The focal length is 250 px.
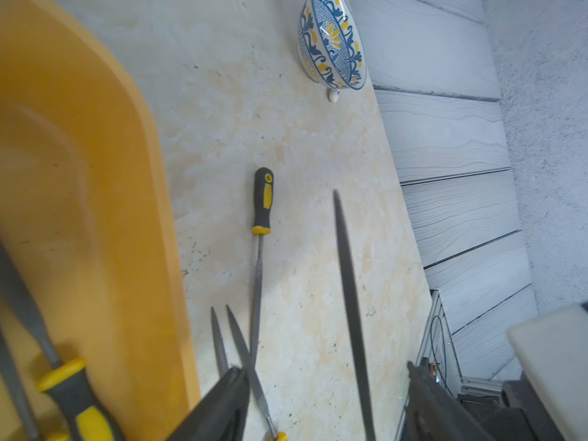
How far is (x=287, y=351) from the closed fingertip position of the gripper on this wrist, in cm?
15.9

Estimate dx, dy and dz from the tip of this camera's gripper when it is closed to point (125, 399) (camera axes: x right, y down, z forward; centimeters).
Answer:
(-10.1, 3.8, 4.8)

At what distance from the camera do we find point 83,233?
0.474ft

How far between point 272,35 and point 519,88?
50.0 centimetres

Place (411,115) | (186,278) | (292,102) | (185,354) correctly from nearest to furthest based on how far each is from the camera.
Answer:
(185,354) → (186,278) → (292,102) → (411,115)

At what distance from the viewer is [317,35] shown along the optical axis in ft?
0.94

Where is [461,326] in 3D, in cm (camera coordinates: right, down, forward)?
(52.1, 31.0, 71.0)

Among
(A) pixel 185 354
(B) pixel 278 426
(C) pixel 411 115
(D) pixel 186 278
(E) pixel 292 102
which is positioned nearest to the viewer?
(A) pixel 185 354

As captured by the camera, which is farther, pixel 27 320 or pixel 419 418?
pixel 27 320

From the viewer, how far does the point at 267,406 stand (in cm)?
20.8

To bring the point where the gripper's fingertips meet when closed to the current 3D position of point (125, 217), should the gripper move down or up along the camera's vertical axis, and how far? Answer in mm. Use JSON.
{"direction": "up", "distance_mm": 55}

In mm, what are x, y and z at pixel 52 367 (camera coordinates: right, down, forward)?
(-113, 65, 126)

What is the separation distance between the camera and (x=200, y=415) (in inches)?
2.59

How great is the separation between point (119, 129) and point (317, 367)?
25.8 centimetres

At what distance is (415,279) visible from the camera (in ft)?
1.81

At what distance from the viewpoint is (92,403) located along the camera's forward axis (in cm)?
12.7

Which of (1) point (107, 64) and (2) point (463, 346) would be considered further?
(2) point (463, 346)

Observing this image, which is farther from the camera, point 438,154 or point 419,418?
point 438,154

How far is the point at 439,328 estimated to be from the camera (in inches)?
24.04

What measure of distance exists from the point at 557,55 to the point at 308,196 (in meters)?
0.54

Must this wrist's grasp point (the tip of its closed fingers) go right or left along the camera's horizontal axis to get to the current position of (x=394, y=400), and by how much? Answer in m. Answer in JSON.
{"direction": "right", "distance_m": 0.155}

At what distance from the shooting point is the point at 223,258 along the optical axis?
206mm

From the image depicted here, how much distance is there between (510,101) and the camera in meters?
0.47

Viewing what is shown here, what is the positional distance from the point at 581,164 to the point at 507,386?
0.59 metres

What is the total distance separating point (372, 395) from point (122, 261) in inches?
13.90

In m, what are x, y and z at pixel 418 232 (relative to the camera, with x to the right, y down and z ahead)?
(0.344, 0.031, 0.649)

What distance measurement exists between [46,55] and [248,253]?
155 millimetres
